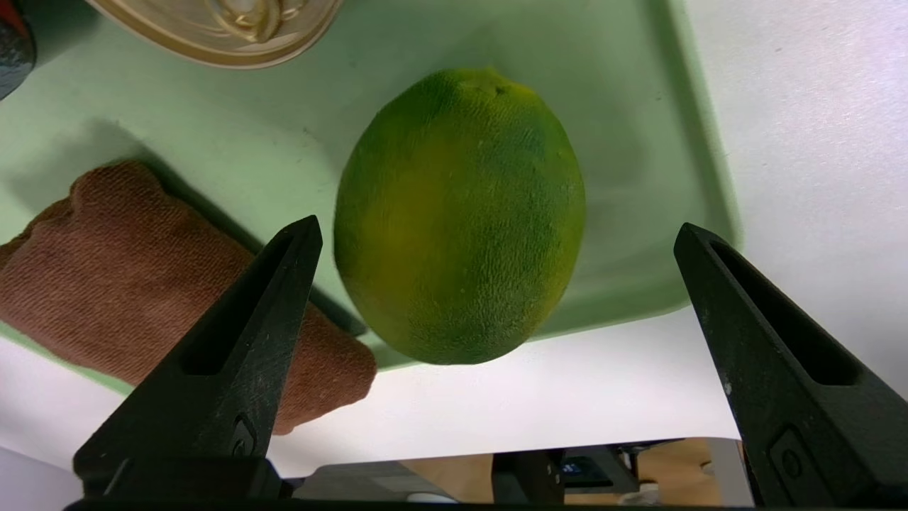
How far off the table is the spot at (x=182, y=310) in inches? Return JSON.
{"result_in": 1.8}
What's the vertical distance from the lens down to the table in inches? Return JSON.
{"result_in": 4.9}
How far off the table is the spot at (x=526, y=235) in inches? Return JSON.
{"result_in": 2.3}
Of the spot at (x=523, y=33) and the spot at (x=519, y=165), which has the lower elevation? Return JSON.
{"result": "spot at (x=523, y=33)"}
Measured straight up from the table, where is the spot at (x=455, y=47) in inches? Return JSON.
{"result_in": 0.0}
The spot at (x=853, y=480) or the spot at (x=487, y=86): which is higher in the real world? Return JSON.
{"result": "spot at (x=853, y=480)"}
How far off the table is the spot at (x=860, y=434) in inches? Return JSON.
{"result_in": 3.6}
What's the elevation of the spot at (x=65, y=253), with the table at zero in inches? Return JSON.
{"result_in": 1.8}
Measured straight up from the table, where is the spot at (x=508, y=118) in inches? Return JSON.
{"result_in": 1.7}
